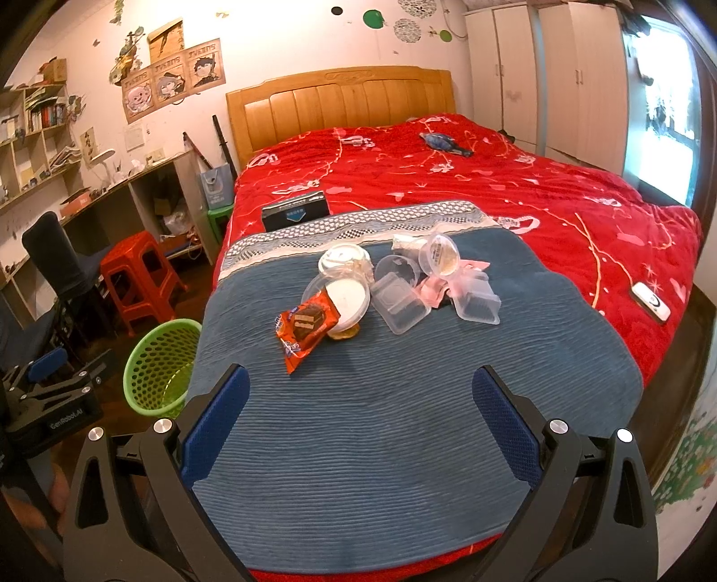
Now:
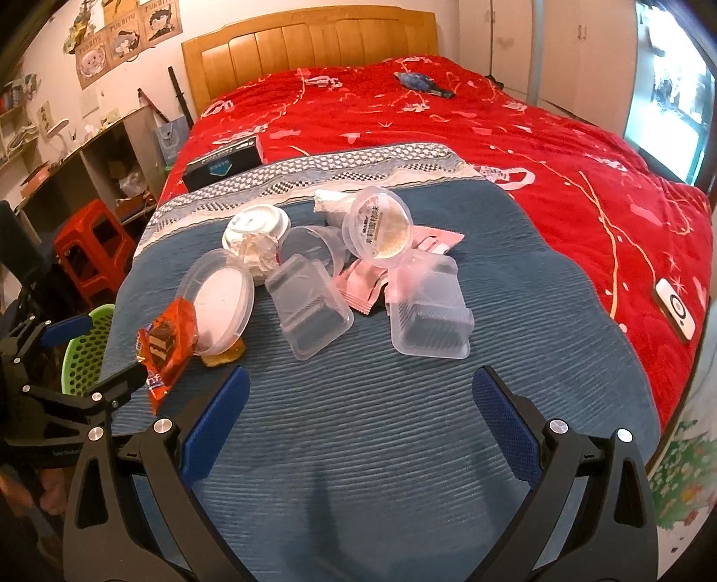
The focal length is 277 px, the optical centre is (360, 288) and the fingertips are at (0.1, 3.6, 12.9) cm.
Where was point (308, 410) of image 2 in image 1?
[407, 360]
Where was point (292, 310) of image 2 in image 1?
[392, 303]
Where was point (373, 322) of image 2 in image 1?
[441, 311]
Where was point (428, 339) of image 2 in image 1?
[477, 311]
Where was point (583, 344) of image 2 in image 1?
[571, 322]
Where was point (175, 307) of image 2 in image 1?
[319, 296]
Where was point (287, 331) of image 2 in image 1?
[390, 316]
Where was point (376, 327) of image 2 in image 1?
[443, 313]
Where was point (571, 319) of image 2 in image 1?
[562, 308]
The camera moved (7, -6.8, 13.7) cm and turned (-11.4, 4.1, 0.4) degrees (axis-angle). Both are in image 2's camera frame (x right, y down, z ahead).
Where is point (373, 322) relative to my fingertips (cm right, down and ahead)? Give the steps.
Same point in image 1: (441, 311)
Lens distortion: small
Without the rotation = (441, 311) rotated by (11.4, -4.1, -0.4) degrees = (420, 255)
Parallax in y = 255 - 322 = -67 px
Pixels from centre = 255 - 288 = -33 px
Depth = (focal length * move down - pixels from centre * move ahead) / parallax = (277 * (-6.8) - (-33) * 13.7) / (-67) = (-1883.6 - (-452.1)) / (-67) = -1431.5 / (-67) = 21.4 cm
Right of the camera = (x - centre x) * depth / focal length = (373 - 360) * 21.4 / 277 = 1.0 cm
Down from the camera = (y - centre y) * depth / focal length = (322 - 288) * 21.4 / 277 = 2.6 cm
From the fingertips = (right, down, depth) - fingertips = (1.0, 2.6, 21.4) - (0.1, 3.6, 12.9) = (0.9, -1.0, 8.5) cm
Between the fingers? no
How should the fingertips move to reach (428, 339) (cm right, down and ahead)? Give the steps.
Same point in image 1: (477, 311)
Lens distortion: small
Without the rotation = (477, 311) rotated by (11.4, -4.1, -0.4) degrees = (455, 255)
Parallax in y = 255 - 339 = -84 px
Pixels from centre = 255 - 288 = -33 px
Depth = (focal length * move down - pixels from centre * move ahead) / parallax = (277 * (-6.8) - (-33) * 13.7) / (-84) = (-1883.6 - (-452.1)) / (-84) = -1431.5 / (-84) = 17.0 cm
Right of the camera = (x - centre x) * depth / focal length = (428 - 360) * 17.0 / 277 = 4.2 cm
Down from the camera = (y - centre y) * depth / focal length = (339 - 288) * 17.0 / 277 = 3.1 cm
From the fingertips = (right, down, depth) - fingertips = (4.2, 3.1, 17.0) - (0.1, 3.6, 12.9) = (4.1, -0.5, 4.1) cm
Between the fingers? no
